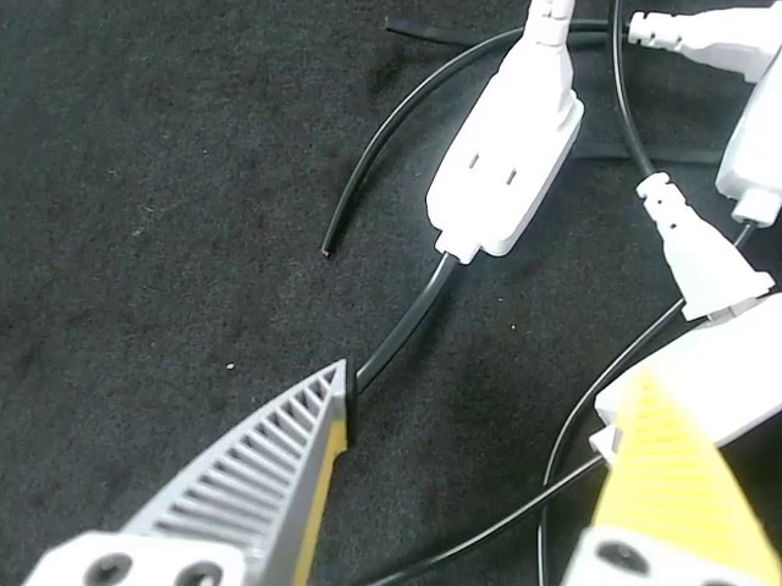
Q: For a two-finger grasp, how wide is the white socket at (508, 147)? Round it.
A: 3 cm
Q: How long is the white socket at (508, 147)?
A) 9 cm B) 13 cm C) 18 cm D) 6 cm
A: D) 6 cm
